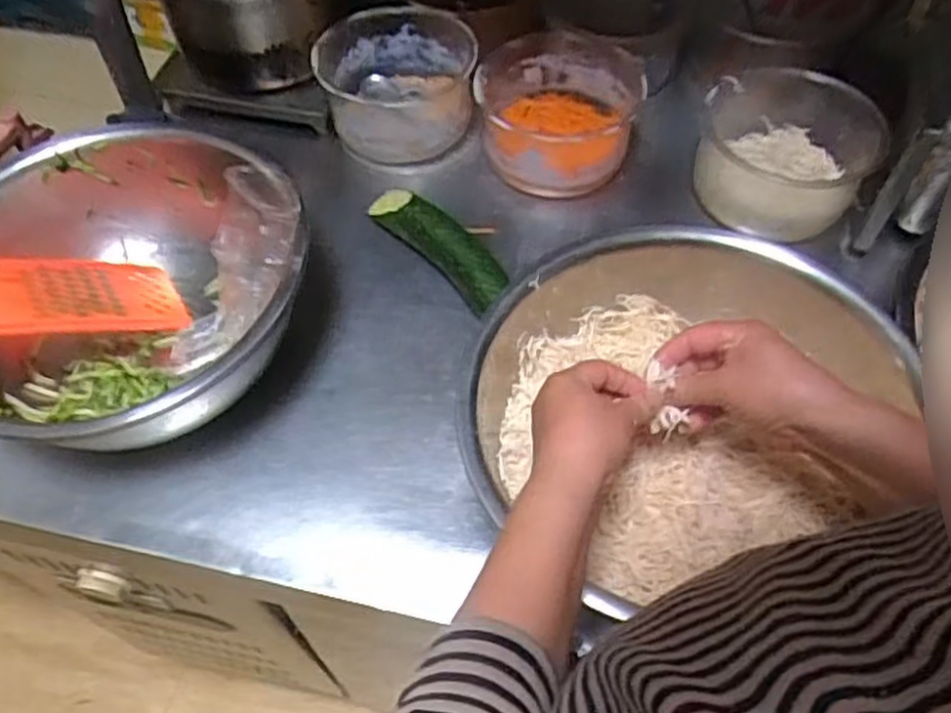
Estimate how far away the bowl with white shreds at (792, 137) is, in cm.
77.2
